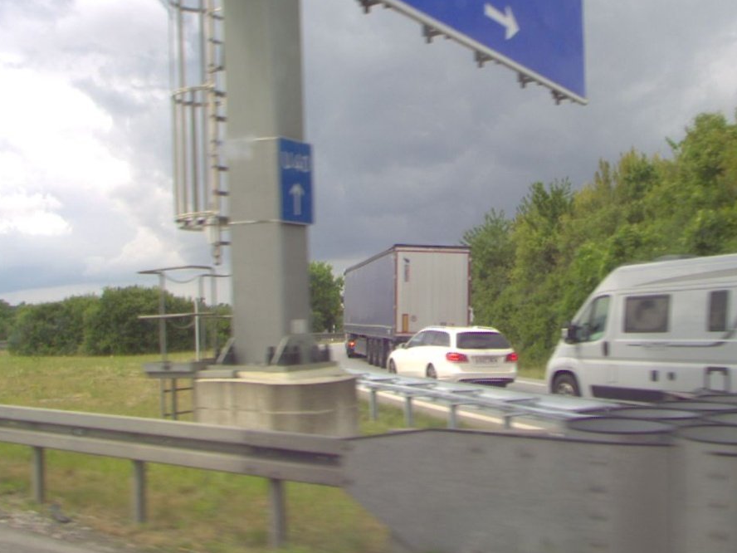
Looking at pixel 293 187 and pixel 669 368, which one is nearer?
pixel 293 187

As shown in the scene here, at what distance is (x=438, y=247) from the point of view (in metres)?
26.6

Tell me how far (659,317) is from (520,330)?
2102cm

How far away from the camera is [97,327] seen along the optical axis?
4439 cm

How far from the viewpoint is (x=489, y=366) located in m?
17.9

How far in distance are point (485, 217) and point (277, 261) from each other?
127 ft

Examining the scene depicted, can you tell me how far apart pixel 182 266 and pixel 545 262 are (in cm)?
3082

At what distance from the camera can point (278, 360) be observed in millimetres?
8753

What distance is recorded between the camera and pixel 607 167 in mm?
40920

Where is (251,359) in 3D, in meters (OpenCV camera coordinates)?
(-1.29, 0.89, 9.24)

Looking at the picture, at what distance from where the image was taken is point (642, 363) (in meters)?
11.7

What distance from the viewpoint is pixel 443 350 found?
59.9ft

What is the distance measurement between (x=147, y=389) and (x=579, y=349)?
433 inches

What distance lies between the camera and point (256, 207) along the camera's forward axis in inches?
362

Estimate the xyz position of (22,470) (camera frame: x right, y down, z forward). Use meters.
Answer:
(-3.57, 1.94, 8.71)

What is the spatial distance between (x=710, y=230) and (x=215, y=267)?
58.5ft

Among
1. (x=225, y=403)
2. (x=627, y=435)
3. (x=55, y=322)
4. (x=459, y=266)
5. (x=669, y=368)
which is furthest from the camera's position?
(x=55, y=322)

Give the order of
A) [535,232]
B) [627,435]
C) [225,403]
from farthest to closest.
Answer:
[535,232] → [225,403] → [627,435]

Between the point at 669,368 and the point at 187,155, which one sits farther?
the point at 669,368

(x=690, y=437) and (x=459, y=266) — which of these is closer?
(x=690, y=437)

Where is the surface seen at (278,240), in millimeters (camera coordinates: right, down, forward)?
(-975, -375, 9085)

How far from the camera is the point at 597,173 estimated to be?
41.1 metres

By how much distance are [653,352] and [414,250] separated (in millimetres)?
15210
